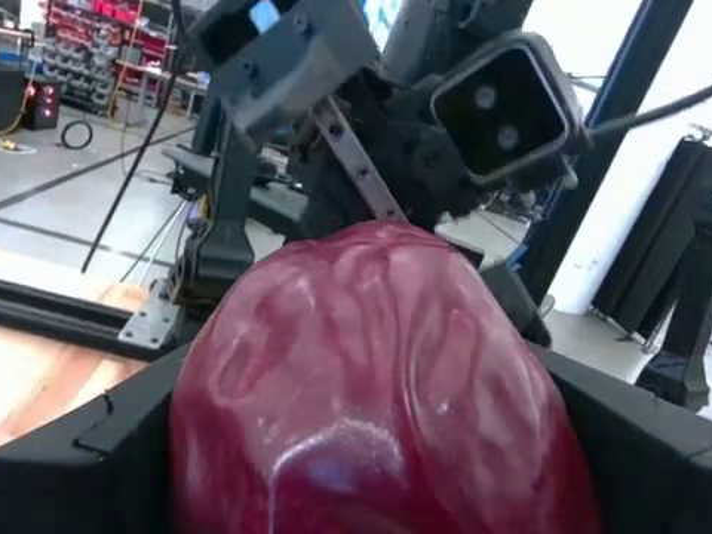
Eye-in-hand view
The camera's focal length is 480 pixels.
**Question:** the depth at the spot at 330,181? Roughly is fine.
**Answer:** ~20 centimetres

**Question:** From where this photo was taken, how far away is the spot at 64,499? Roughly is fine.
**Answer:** ~5 centimetres

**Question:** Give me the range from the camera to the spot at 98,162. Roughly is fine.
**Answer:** ~395 centimetres

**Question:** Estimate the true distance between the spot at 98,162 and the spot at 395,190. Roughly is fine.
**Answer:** ~445 centimetres

